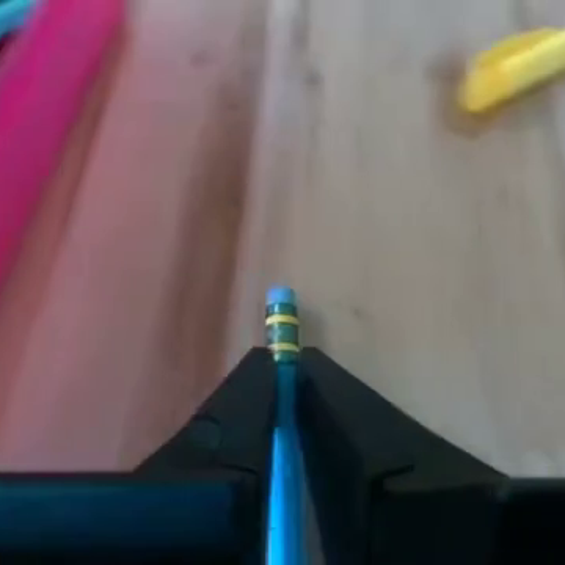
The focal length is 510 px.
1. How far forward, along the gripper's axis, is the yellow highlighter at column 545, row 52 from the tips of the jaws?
Roughly 0.083 metres
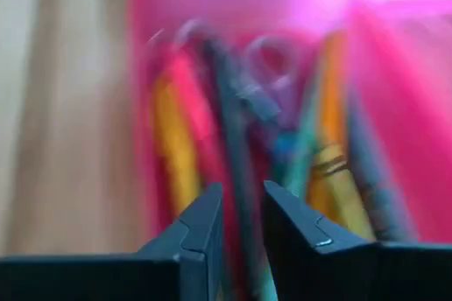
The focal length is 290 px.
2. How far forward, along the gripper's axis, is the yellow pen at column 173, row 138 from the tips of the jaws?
Roughly 0.033 metres
